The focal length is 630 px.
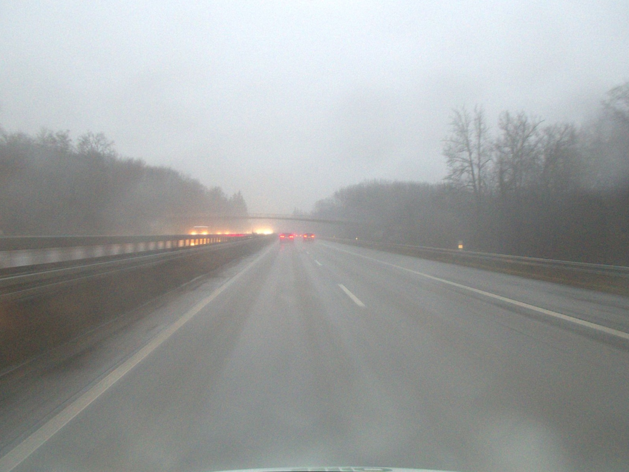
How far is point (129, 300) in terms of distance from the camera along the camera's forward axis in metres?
11.1

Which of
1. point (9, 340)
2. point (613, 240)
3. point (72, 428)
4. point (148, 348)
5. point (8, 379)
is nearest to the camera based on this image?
point (72, 428)

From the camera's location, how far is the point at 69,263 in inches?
468

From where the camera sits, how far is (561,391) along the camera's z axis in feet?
20.6

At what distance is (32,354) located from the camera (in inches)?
274

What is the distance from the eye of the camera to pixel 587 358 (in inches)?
318

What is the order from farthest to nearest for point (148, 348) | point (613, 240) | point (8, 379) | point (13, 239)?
point (613, 240), point (13, 239), point (148, 348), point (8, 379)

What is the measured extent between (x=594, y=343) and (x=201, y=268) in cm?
1468

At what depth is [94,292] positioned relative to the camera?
10.1 meters

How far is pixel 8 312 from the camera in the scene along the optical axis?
9041mm

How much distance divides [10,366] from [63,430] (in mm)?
1758

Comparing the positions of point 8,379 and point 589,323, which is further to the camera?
point 589,323

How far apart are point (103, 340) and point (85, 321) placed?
0.44 meters

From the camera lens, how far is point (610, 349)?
29.1 feet

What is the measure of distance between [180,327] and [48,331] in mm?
2818

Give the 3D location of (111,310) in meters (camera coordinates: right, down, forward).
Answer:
(-3.37, 1.19, 10.52)

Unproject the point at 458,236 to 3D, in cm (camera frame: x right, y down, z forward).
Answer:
(837, 4, 3697)

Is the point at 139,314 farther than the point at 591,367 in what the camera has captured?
Yes

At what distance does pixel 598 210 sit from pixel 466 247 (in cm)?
1498

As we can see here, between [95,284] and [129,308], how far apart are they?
3.39ft

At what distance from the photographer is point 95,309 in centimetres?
963

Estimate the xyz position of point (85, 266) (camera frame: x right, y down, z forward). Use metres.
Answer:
(-4.76, 0.61, 13.16)

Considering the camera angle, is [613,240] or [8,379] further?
[613,240]
